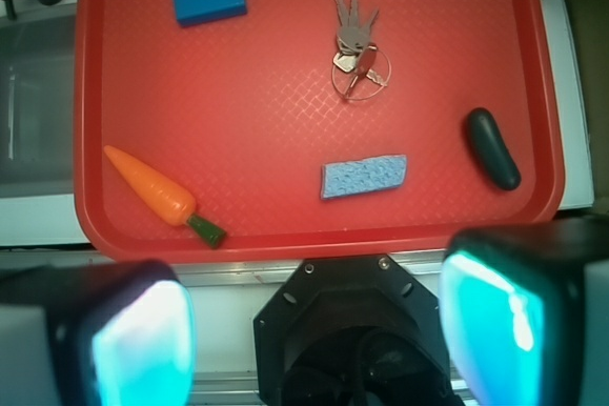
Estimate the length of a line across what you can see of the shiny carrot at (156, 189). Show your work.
Real size: about 12.5 cm
Opposite edges: (104, 148), (221, 241)
Size in pixels = sqrt((221 - 104)^2 + (241 - 148)^2) = 149 px
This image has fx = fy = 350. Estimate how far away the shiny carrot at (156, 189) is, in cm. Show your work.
Distance = focal length * real size / size in pixels = 350 * 12.5 / 149 = 29.4 cm
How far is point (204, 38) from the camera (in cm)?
30.1
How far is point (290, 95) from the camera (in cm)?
29.9
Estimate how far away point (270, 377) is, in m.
0.264
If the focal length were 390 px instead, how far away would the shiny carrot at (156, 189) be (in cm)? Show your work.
Distance = focal length * real size / size in pixels = 390 * 12.5 / 149 = 32.7 cm
